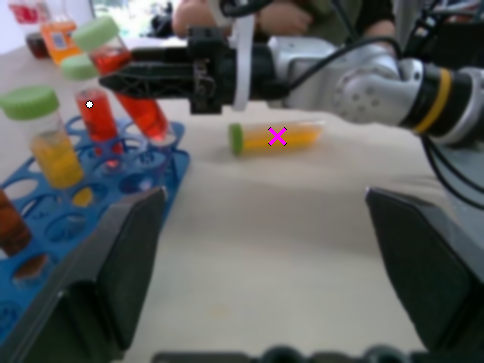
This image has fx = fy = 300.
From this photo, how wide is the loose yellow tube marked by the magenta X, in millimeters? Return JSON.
{"result_mm": 35}

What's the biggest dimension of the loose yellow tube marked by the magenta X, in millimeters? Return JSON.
{"result_mm": 113}

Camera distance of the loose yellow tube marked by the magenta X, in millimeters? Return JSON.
{"result_mm": 362}

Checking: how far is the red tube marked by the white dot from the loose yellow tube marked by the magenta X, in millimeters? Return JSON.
{"result_mm": 205}

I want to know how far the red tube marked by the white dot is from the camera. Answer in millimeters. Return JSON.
{"result_mm": 284}

